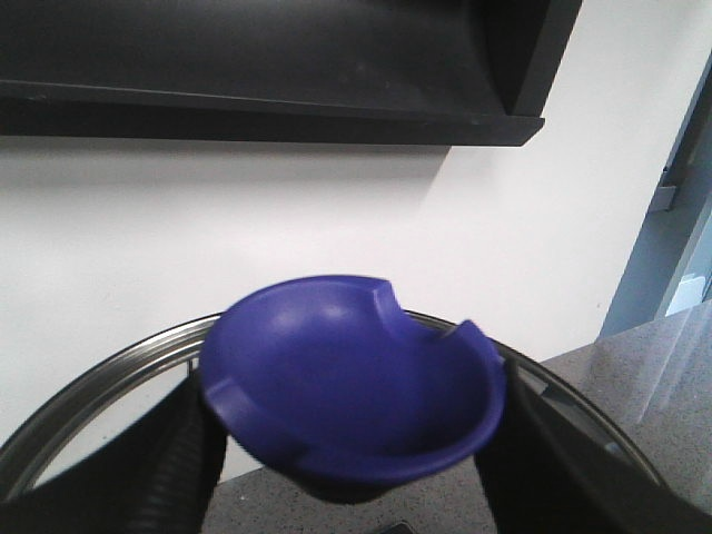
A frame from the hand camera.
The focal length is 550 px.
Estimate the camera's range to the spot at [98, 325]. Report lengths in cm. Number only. 32.9
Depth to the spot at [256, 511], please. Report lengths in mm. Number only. 427
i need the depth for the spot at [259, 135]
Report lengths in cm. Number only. 28.0
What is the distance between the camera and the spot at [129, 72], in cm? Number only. 23.7
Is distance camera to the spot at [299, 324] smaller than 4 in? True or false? False.
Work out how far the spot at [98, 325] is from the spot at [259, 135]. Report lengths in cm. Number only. 15.5
